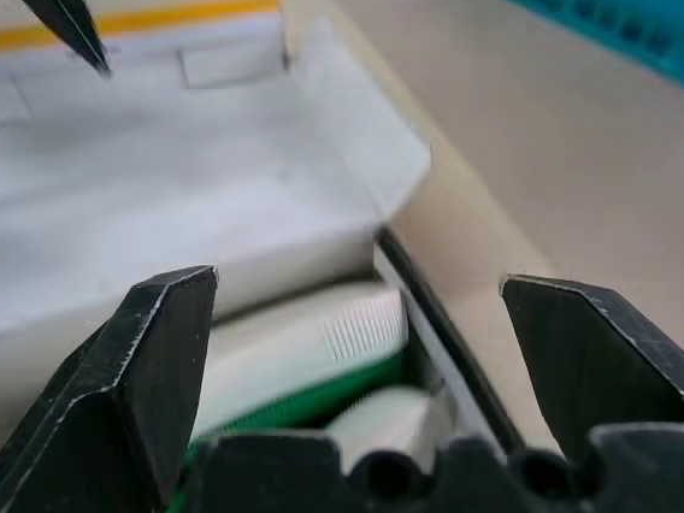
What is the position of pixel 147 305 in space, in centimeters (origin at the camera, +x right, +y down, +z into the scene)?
(-3.0, 0.7, 7.1)

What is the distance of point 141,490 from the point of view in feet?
0.21

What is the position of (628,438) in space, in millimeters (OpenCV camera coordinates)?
(33, 21, 54)

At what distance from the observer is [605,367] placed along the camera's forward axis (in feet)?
0.23

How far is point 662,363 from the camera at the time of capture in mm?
63

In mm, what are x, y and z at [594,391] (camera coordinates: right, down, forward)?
(38, 20, 72)

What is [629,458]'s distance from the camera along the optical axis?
0.174 ft

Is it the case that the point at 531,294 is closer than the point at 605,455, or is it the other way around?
the point at 605,455

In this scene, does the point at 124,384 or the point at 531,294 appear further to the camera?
the point at 531,294

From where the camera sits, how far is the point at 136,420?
0.195 ft

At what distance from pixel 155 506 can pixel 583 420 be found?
66 mm

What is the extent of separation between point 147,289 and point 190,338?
0.037 ft

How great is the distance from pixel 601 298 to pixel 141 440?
0.231ft

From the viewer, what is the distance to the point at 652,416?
0.06 m

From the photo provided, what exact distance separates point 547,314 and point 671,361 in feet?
0.08

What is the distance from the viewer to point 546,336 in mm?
86

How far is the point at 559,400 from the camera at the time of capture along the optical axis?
82 millimetres

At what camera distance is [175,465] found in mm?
70

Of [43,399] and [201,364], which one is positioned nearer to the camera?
[43,399]
